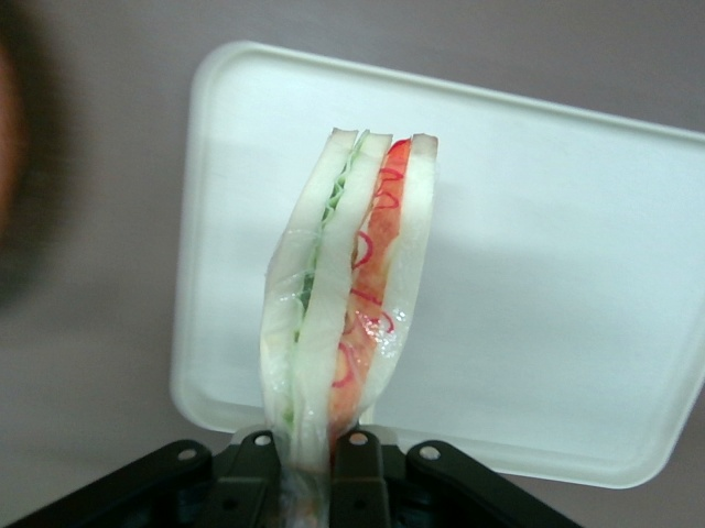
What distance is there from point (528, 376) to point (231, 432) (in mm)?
229

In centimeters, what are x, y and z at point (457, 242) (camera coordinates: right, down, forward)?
(7.0, -1.9, 29.1)

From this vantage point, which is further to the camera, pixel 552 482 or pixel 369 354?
pixel 552 482

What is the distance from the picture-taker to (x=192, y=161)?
276mm

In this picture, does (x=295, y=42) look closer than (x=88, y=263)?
Yes

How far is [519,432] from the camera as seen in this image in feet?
1.09

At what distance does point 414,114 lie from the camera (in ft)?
0.88

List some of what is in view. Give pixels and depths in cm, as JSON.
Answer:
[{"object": "tray", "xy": [550, 276], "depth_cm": 29.8}, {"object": "sandwich", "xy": [347, 297], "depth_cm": 12.7}]

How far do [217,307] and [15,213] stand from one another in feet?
0.47

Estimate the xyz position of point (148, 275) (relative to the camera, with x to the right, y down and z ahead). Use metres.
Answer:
(-0.144, 0.004, 0.296)

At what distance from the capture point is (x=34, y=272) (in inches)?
11.56

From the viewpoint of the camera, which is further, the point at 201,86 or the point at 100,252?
the point at 100,252

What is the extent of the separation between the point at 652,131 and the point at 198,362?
13.63 inches

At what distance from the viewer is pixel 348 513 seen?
8.4 cm

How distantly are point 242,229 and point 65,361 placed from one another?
17.0cm

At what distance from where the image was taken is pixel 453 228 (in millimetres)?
289

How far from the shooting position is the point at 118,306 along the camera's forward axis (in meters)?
0.30

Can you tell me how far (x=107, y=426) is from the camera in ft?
1.08
